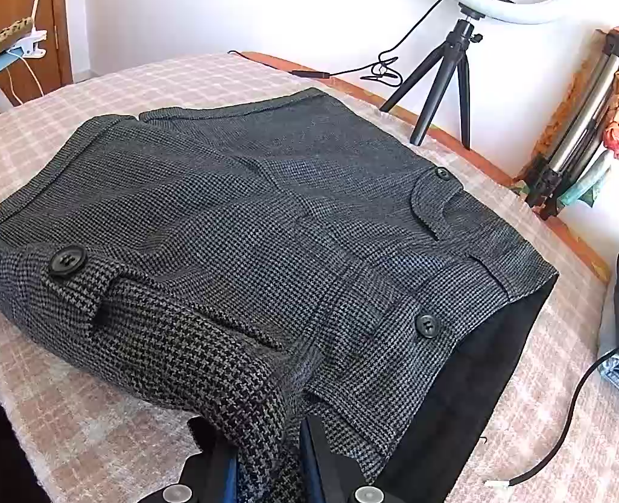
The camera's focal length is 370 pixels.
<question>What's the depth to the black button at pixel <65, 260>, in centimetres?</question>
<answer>14.2 centimetres</answer>
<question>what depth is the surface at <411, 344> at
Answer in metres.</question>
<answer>0.217 metres</answer>
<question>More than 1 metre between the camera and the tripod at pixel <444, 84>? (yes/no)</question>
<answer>no</answer>
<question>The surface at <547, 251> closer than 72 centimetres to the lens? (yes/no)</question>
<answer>yes</answer>
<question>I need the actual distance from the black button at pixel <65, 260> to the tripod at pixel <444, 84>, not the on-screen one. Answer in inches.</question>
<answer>18.9 inches</answer>
